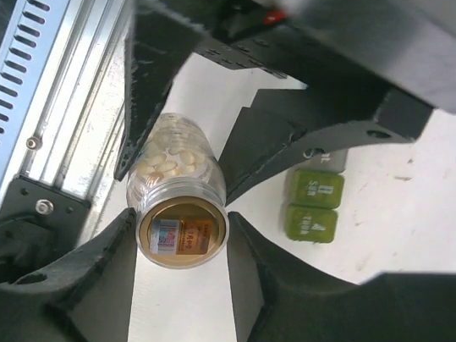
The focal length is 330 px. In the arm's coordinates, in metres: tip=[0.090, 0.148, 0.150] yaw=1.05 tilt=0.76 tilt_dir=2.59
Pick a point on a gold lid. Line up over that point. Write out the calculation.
Gold lid: pixel (181, 232)
Spot straight below the gripper: (183, 218)
Error right in the picture ≈ -0.002 m
Error up in the picture ≈ -0.003 m
Picture right, in the arm's axes = (cos(yaw), sin(yaw)) = (cos(1.05), sin(1.05)) = (0.498, 0.867)
Picture up, in the arm's axes = (-sin(yaw), cos(yaw)) = (-0.867, 0.498)
Move = error right × picture right + error up × picture up = -0.002 × (0.498, 0.867) + (-0.003) × (-0.867, 0.498) = (0.002, -0.003) m
New position = tip + move = (0.090, 0.148) + (0.002, -0.003) = (0.092, 0.145) m
Distance to move = √(0.002² + (-0.003)²) = 0.004 m
Lined up before moving (within 0.02 m)? 0.004 < 0.02, so yes
